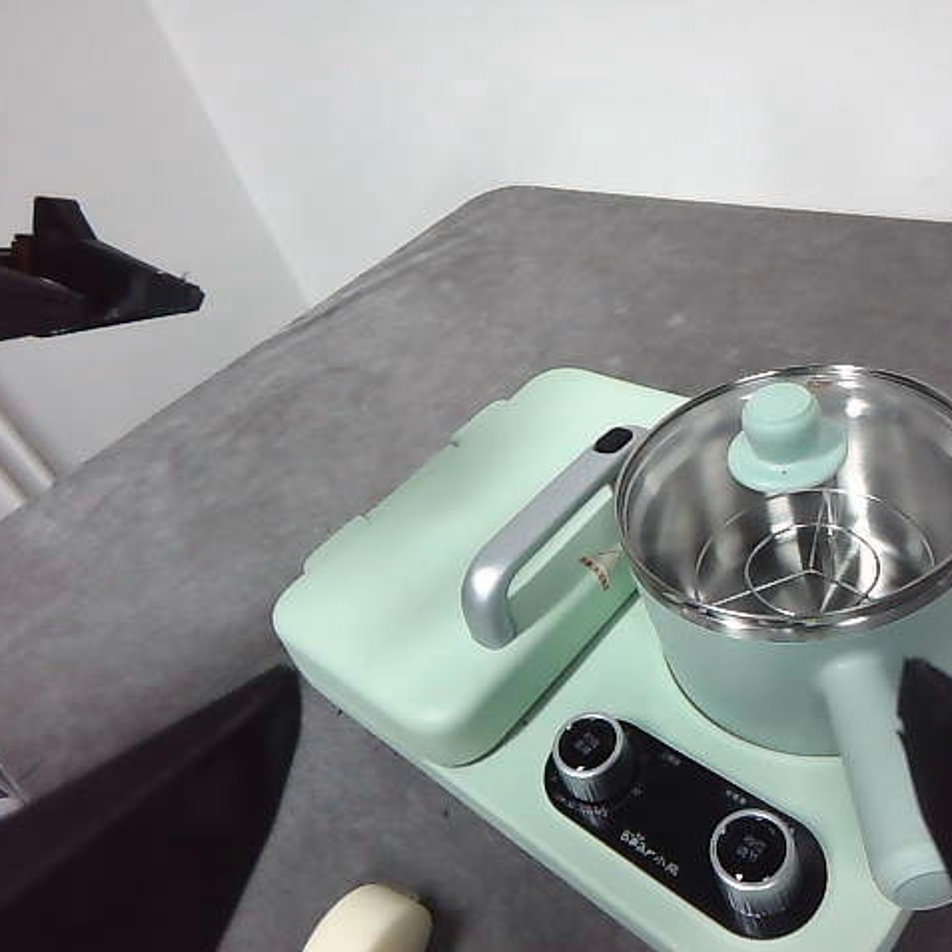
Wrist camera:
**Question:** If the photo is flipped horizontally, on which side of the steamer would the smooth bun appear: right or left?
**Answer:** Right.

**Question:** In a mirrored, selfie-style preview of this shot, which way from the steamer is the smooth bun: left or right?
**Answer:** Right.

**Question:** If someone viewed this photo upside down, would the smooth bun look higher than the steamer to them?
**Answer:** Yes.

